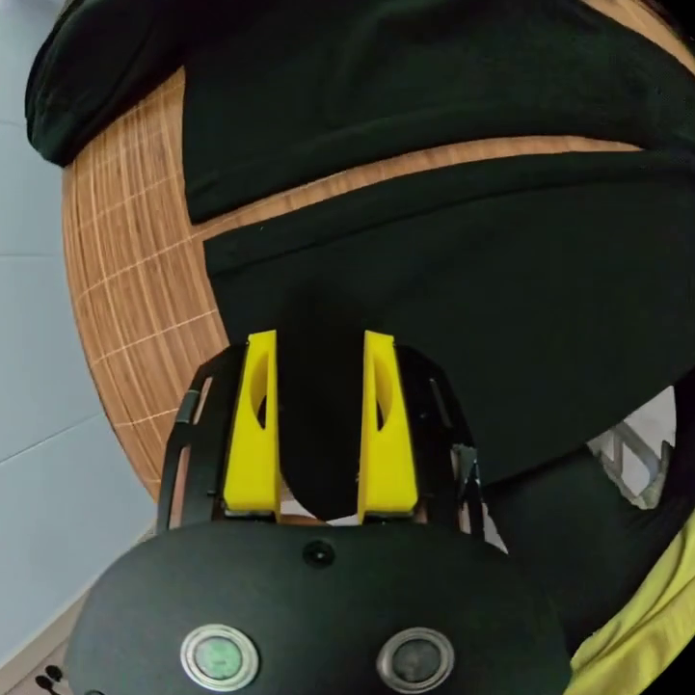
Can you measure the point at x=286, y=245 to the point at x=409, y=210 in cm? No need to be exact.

10 cm

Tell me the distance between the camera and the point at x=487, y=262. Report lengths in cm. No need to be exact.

19 cm

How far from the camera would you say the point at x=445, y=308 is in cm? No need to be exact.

20 cm

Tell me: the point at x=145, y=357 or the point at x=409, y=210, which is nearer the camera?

the point at x=409, y=210

